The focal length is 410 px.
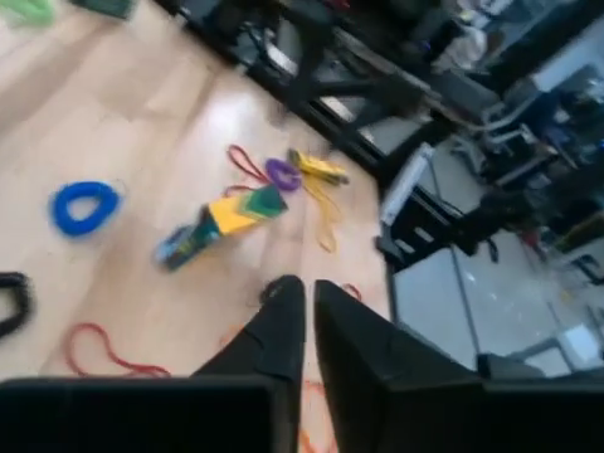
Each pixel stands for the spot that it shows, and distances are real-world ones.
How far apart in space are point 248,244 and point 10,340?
0.23m

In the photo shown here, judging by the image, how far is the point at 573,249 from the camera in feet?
14.77

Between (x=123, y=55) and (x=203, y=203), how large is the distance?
0.20 meters

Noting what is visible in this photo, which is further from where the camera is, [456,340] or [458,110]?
[456,340]

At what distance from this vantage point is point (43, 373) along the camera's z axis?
0.23 m

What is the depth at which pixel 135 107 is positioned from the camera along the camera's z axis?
0.42 m

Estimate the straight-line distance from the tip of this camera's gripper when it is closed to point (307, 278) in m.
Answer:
0.34

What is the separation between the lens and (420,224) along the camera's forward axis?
79.9cm

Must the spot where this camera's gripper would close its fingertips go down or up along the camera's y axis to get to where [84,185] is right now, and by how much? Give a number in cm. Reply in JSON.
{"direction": "up", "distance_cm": 5.3}

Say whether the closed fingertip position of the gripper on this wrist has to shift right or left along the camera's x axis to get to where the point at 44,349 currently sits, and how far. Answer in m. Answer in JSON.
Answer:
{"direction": "left", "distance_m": 0.161}

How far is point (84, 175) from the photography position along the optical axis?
1.073 feet

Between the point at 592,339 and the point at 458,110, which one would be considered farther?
the point at 592,339

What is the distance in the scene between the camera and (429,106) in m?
0.29

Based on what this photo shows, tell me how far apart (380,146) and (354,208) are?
0.23 m

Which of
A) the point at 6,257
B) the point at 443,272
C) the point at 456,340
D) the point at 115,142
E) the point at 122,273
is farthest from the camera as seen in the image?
the point at 443,272

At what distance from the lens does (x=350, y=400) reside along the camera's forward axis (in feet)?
0.24

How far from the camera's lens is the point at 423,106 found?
289mm

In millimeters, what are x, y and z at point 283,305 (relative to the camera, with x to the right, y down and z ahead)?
(-4, 17, 88)

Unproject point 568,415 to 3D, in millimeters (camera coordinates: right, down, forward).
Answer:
(23, 17, 37)

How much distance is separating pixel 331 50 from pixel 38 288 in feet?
0.85

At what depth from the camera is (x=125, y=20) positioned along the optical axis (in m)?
0.49

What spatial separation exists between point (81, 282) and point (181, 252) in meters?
0.08

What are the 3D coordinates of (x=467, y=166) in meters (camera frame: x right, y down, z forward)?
(1.863, -0.677, 4.756)

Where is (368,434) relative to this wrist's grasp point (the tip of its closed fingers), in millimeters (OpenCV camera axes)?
(8, 13, -45)

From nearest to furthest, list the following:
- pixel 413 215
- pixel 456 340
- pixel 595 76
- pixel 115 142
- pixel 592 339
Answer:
pixel 115 142 → pixel 413 215 → pixel 592 339 → pixel 456 340 → pixel 595 76

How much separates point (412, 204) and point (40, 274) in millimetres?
646

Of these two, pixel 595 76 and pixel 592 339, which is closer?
pixel 592 339
